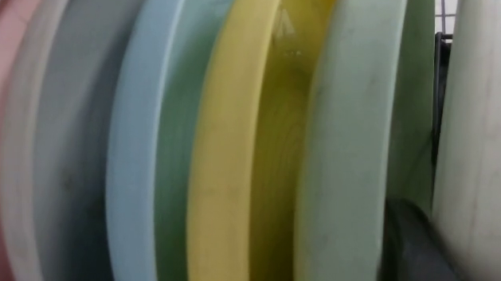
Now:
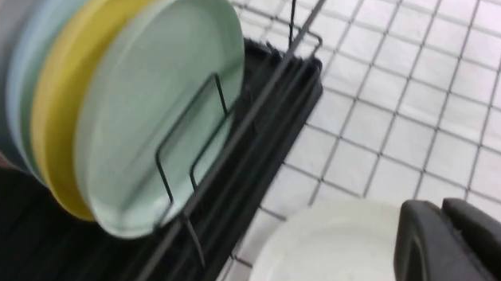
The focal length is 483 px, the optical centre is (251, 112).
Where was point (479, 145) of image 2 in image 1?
out of view
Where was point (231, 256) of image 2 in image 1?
out of view
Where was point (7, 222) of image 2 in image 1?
out of view
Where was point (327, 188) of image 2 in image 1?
out of view
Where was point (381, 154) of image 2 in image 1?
out of view
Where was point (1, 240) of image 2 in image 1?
out of view
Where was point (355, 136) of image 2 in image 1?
out of view
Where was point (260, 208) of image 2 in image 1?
out of view
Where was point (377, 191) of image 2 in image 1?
out of view
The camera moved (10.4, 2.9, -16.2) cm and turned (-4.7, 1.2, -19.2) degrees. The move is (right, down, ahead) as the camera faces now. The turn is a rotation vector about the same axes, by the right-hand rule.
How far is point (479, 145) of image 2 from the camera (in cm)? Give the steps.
Match in image 1: out of view, so can't triangulate
Estimated depth ≈ 47.4 cm
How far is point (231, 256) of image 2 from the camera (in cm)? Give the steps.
Match in image 1: out of view, so can't triangulate
Estimated depth ≈ 41.6 cm
